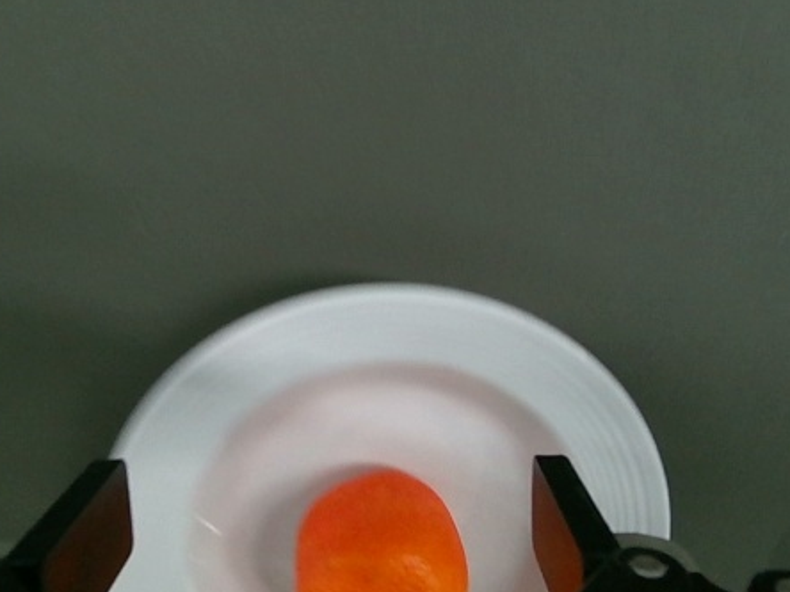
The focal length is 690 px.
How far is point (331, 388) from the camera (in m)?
0.269
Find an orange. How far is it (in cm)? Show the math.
Position in the image: (381, 560)
Edges: (296, 564), (467, 564)
Size in pixels = 467 − 296 = 171 px
True size ≈ 6.4 cm
Distance = focal length × true size / size in pixels = 690 × 6.4 / 171 = 25.8 cm
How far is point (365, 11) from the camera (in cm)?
25.3
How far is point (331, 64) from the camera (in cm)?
25.6
